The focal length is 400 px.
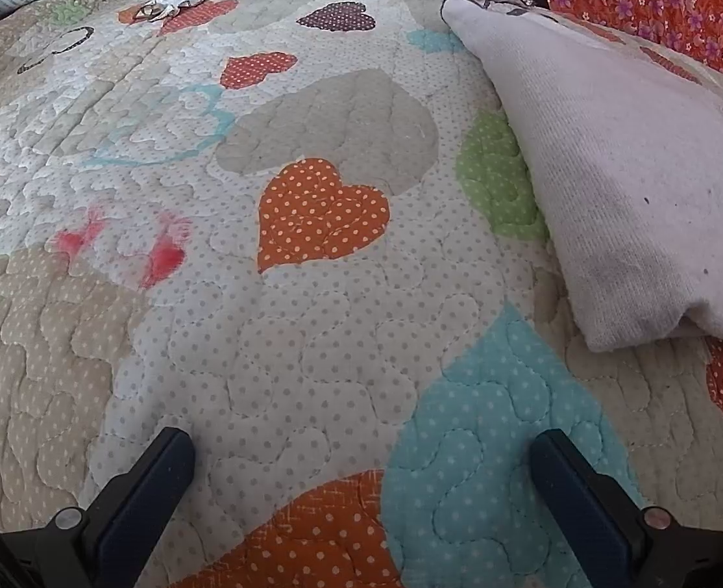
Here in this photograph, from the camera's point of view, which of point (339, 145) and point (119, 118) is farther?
point (119, 118)

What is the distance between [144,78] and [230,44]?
3.05 inches

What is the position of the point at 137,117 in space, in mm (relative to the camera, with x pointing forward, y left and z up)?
(214, 146, 117)

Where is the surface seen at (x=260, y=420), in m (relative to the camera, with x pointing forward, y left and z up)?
(0.108, 0.029, -0.036)

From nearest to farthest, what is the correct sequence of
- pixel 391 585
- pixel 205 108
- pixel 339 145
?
pixel 391 585 → pixel 339 145 → pixel 205 108

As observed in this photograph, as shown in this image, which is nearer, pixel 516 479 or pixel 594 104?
pixel 516 479

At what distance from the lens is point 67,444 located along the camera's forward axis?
0.097 metres

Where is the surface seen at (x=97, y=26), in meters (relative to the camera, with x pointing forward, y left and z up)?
(0.340, 0.336, 0.349)

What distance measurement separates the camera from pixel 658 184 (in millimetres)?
111

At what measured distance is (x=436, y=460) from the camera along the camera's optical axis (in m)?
0.102

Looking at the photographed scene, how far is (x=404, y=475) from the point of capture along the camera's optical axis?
0.100 m

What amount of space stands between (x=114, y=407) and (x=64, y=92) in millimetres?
307

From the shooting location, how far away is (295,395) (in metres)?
0.113

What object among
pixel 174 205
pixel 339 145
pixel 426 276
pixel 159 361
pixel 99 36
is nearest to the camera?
pixel 159 361

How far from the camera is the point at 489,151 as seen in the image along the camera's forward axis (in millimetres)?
181

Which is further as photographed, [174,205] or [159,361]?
[174,205]

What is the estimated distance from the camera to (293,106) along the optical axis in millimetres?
210

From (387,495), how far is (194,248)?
112 mm

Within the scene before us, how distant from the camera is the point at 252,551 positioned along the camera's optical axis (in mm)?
87

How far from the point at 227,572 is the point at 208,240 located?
117 mm

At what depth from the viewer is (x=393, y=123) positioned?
0.197 meters

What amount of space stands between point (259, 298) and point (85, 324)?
69mm

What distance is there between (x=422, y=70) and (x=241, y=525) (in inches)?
10.56
